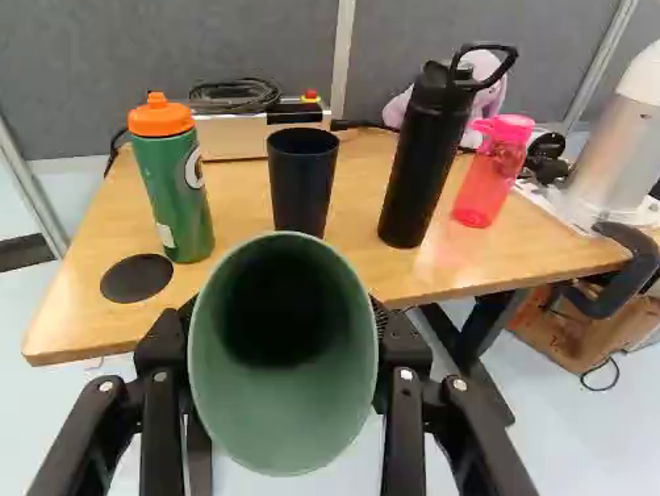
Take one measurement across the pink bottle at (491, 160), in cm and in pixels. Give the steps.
Real size ≈ 17.8 cm
Endpoints: (473, 227), (505, 114)
Size in the image = √((505 − 473)² + (227 − 114)²) = 117 px
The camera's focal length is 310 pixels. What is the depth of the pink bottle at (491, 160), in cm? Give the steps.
Depth = focal length × real size ÷ size in the image = 310 × 17.8 ÷ 117 = 47.2 cm
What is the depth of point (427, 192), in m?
0.424
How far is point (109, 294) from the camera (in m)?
0.407
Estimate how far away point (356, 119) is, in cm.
93.6
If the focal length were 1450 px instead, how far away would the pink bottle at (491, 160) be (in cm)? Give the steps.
Depth = focal length × real size ÷ size in the image = 1450 × 17.8 ÷ 117 = 220.6 cm
